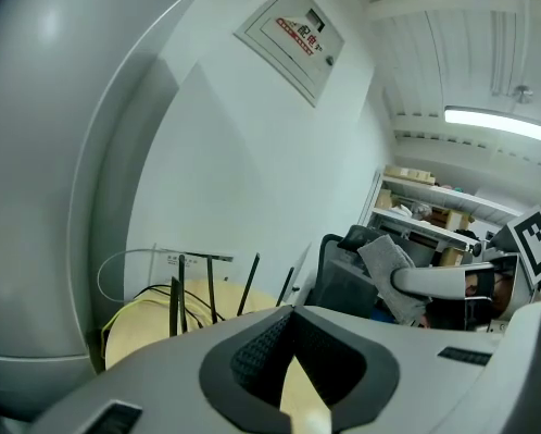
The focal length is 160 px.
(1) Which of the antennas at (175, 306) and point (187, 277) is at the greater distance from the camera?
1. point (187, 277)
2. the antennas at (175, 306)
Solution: 1.
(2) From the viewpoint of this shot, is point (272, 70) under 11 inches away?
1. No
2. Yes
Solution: 1.
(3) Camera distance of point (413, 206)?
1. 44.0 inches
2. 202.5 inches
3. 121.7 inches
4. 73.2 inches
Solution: 4.
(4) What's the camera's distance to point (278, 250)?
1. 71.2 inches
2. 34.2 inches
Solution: 2.
